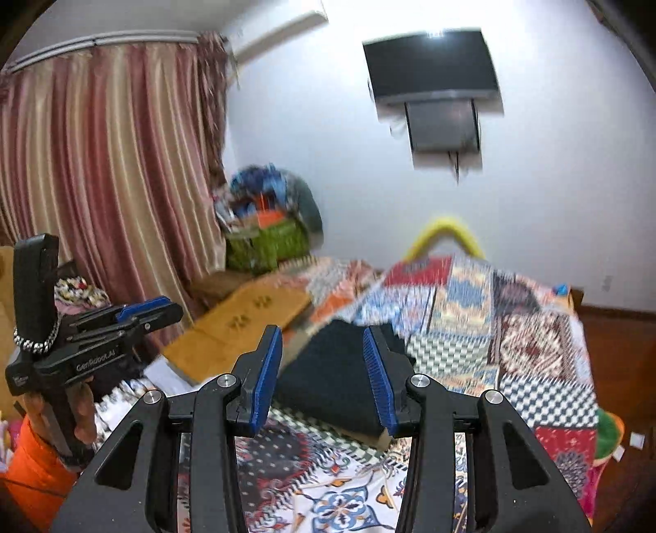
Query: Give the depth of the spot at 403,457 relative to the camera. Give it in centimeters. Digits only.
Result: 28.1
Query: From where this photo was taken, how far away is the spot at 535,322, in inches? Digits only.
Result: 17.9
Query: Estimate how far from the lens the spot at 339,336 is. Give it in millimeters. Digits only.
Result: 573
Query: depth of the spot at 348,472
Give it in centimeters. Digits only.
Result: 27.7
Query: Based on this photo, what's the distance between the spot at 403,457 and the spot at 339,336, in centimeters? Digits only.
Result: 32.5
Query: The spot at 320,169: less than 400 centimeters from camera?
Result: Yes.
